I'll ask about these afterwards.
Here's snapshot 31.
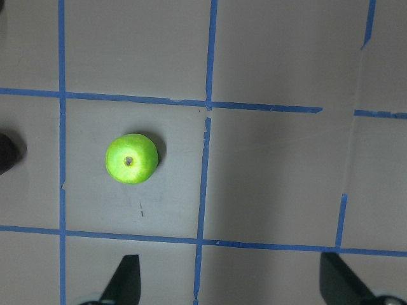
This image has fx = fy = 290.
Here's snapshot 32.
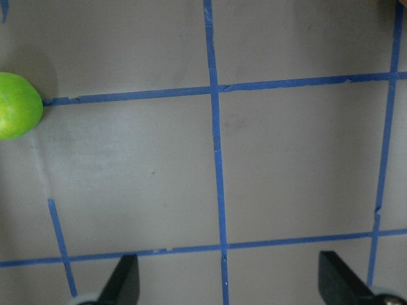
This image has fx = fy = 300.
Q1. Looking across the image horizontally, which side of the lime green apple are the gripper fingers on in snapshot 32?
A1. right

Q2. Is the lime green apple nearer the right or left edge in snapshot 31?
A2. left

